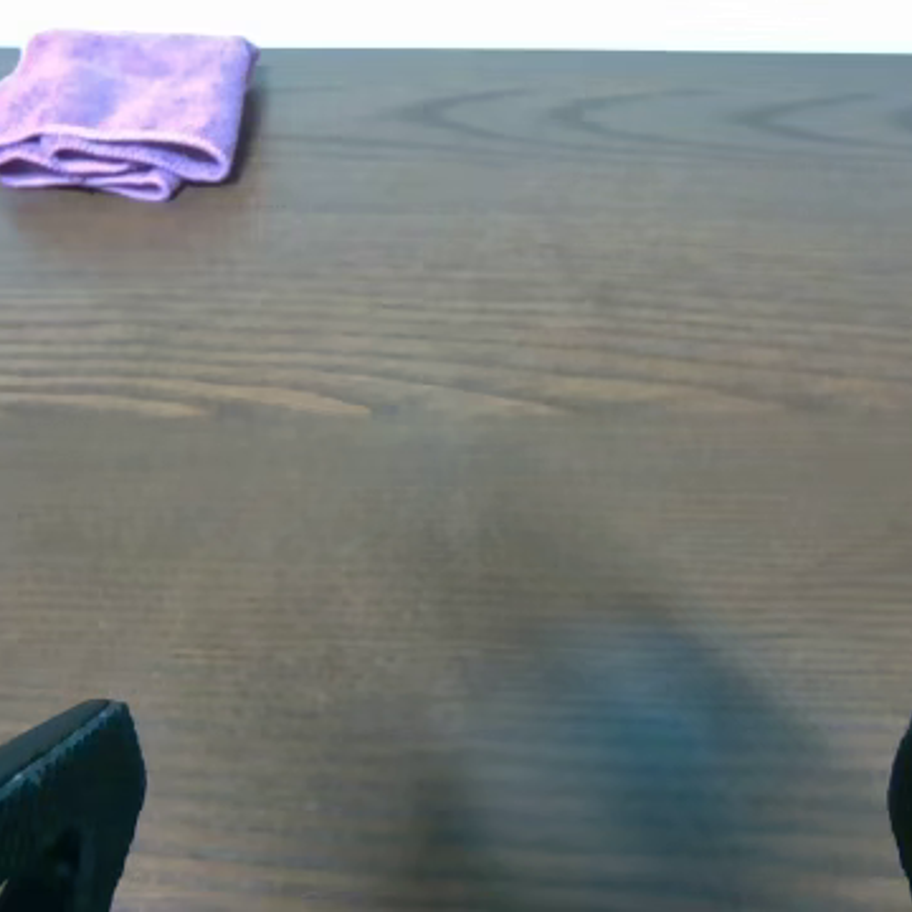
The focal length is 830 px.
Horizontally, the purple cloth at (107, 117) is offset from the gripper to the left.
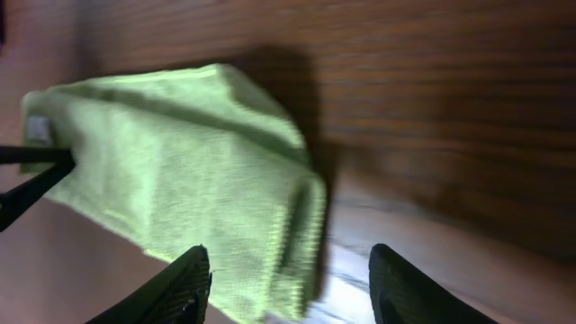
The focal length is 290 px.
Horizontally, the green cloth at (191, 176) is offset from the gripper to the left.
